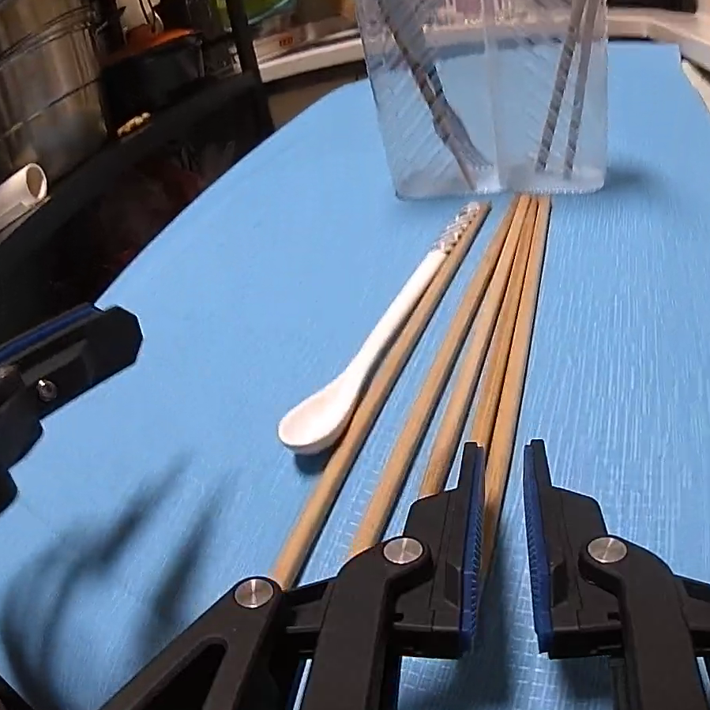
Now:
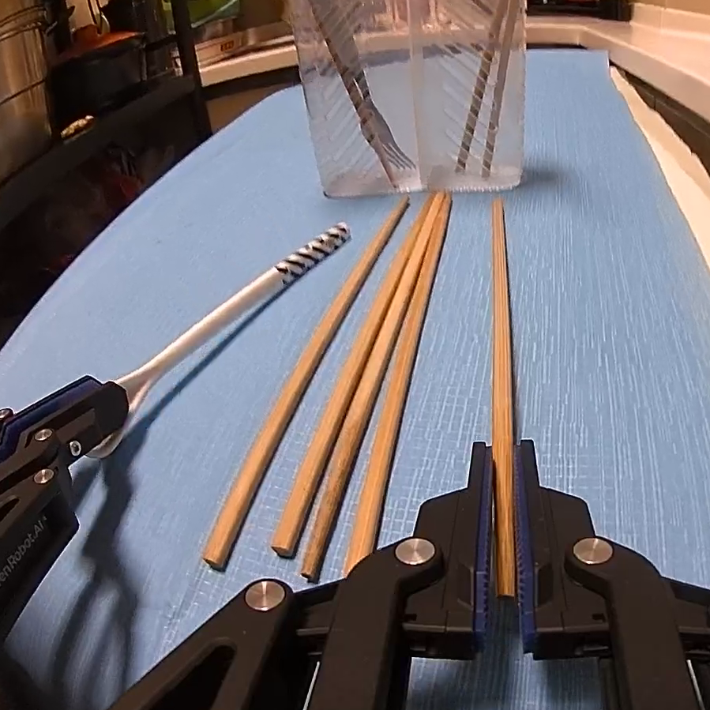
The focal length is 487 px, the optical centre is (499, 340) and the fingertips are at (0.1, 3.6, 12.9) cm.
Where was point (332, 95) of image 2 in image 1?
[403, 91]
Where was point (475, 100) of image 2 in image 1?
[555, 96]
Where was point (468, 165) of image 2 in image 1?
[549, 164]
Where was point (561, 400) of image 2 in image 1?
[662, 434]
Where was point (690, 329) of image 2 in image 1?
out of view
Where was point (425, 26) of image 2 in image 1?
[497, 18]
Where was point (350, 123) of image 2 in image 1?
[423, 121]
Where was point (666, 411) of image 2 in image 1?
out of view
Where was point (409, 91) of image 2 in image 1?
[485, 86]
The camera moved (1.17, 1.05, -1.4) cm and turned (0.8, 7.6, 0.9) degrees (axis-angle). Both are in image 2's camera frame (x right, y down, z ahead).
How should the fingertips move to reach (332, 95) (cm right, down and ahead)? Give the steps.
In image 1: (403, 91)
Lens distortion: too large to triangulate
Depth ≈ 27.0 cm
Right of the camera ≈ -10.7 cm
Down from the camera ≈ -15.8 cm
From the fingertips = (right, down, depth) − fingertips = (-10.7, -15.8, 27.0) − (0.1, 3.6, 12.9) = (-10.8, -19.4, 14.1) cm
Is that point where the fingertips would close? no
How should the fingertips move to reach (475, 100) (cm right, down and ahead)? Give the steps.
In image 1: (555, 96)
Lens distortion: too large to triangulate
Depth ≈ 27.6 cm
Right of the camera ≈ -1.5 cm
Down from the camera ≈ -14.9 cm
From the fingertips = (right, down, depth) − fingertips = (-1.5, -14.9, 27.6) − (0.1, 3.6, 12.9) = (-1.6, -18.5, 14.7) cm
Is that point where the fingertips would close? no
